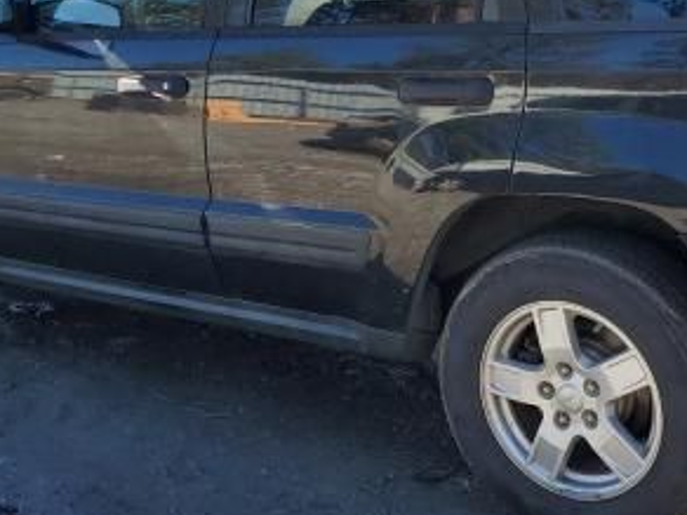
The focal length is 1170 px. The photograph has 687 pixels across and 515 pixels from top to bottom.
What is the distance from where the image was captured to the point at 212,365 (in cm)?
457

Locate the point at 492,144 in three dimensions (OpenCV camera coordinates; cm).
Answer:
(39, -29, 302)

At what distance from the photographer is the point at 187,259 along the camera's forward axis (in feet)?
12.8

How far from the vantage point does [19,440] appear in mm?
4071

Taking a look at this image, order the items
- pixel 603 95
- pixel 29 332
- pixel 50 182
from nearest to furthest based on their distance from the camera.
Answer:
pixel 603 95 < pixel 50 182 < pixel 29 332

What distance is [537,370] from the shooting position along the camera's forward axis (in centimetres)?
313

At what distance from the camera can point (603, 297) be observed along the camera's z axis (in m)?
2.90

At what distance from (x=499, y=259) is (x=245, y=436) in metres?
1.27

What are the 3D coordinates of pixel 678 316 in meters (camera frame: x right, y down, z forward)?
(0.81, 0.14, 2.81)

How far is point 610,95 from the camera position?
282 centimetres

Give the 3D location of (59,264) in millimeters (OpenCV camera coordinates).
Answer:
(-1007, 20, 4351)

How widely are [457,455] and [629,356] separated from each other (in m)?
0.94

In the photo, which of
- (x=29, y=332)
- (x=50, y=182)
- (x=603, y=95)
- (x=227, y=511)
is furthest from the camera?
(x=29, y=332)

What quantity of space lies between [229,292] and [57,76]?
3.21 ft

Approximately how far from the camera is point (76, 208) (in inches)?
163

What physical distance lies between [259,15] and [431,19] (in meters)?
0.64

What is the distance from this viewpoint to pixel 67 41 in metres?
4.10

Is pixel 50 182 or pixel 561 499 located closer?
pixel 561 499

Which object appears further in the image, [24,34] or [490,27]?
[24,34]

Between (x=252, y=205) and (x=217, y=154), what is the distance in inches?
8.0

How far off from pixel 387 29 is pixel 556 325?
0.95 m

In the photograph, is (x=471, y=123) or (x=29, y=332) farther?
(x=29, y=332)

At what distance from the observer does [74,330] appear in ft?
16.6
